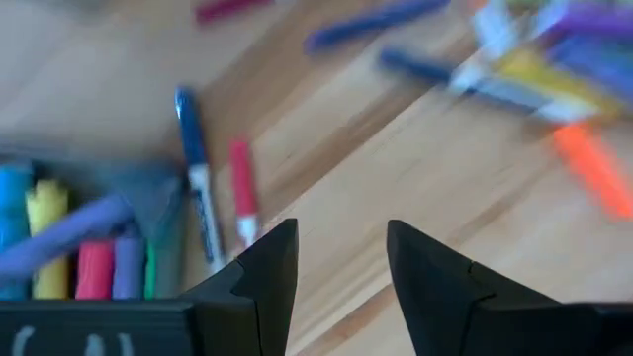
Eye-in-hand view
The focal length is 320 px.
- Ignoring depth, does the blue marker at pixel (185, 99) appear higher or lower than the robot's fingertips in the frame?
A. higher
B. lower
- A. higher
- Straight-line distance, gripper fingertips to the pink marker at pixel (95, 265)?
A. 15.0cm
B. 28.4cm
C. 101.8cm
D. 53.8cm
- A. 15.0cm
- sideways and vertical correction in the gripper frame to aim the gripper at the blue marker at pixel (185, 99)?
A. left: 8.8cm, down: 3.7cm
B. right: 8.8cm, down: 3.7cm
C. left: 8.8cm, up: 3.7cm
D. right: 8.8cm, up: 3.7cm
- C. left: 8.8cm, up: 3.7cm
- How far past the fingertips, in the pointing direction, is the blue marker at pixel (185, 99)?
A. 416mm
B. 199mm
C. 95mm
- C. 95mm
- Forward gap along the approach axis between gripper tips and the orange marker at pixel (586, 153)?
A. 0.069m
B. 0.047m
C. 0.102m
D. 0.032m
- C. 0.102m
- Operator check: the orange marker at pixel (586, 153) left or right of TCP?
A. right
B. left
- A. right
